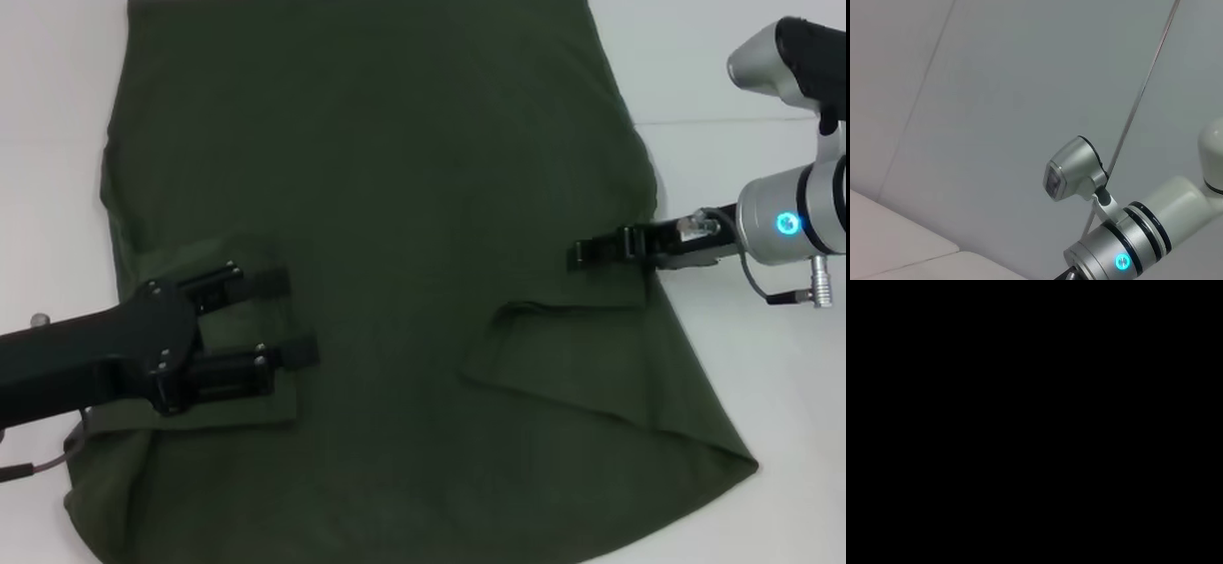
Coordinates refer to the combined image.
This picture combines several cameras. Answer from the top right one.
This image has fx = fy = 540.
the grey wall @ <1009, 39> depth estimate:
90.8 cm
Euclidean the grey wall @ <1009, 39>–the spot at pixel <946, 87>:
13.9 cm
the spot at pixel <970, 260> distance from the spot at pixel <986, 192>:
11.4 cm
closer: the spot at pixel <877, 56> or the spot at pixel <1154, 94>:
the spot at pixel <1154, 94>
